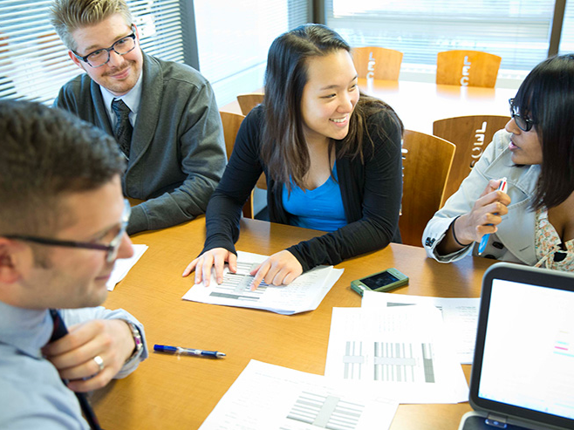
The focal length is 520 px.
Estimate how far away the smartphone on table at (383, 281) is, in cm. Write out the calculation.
Opposite edges: (354, 291), (405, 274)
Actual size across the line of sight ≈ 13.9 cm
Size in pixels = sqrt((405 - 354)^2 + (291 - 274)^2) = 54 px
Distance from the camera = focal length * actual size / size in pixels = 520 * 13.9 / 54 = 133.9 cm
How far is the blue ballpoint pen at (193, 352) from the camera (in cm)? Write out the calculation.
Opposite edges: (153, 348), (225, 356)
Actual size across the line of sight ≈ 16.3 cm
Size in pixels = sqrt((225 - 153)^2 + (356 - 348)^2) = 72 px
Distance from the camera = focal length * actual size / size in pixels = 520 * 16.3 / 72 = 117.7 cm
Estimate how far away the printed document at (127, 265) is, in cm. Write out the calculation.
Opposite edges: (144, 244), (107, 289)
Actual size across the line of sight ≈ 17.1 cm
Size in pixels = sqrt((144 - 107)^2 + (289 - 244)^2) = 58 px
Distance from the camera = focal length * actual size / size in pixels = 520 * 17.1 / 58 = 153.3 cm
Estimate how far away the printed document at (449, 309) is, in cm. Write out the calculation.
Opposite edges: (361, 306), (478, 313)
Actual size across the line of sight ≈ 27.8 cm
Size in pixels = sqrt((478 - 361)^2 + (313 - 306)^2) = 117 px
Distance from the camera = focal length * actual size / size in pixels = 520 * 27.8 / 117 = 123.6 cm
